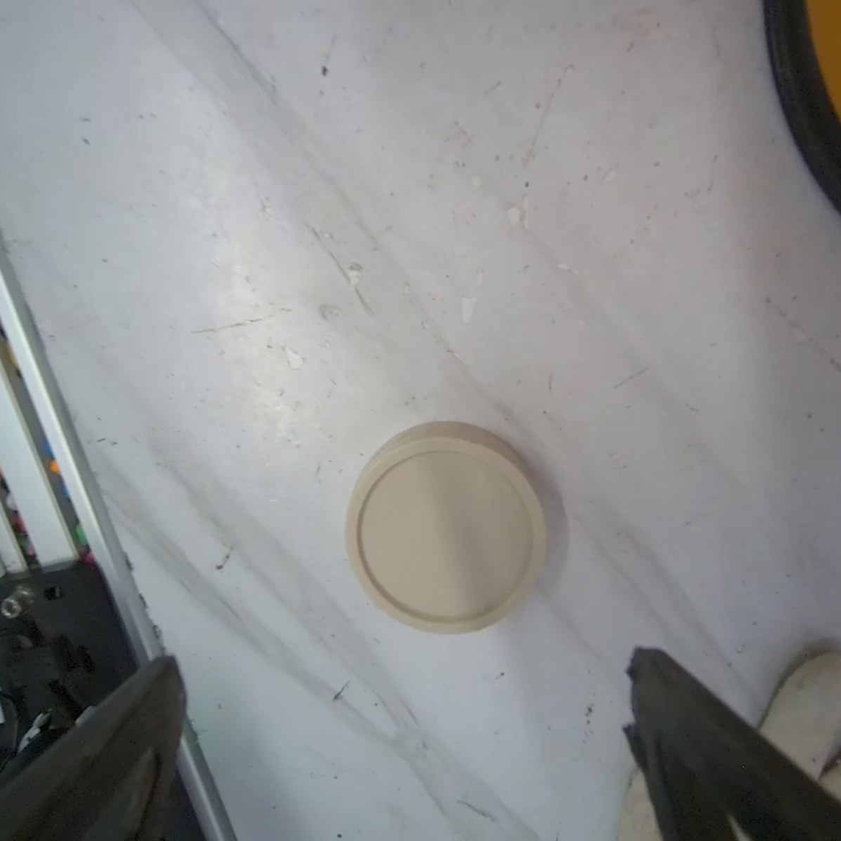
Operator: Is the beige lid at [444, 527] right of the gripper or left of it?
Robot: right
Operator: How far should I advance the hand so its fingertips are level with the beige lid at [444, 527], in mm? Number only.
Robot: 88
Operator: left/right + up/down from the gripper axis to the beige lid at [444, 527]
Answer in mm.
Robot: right: 16, then down: 36
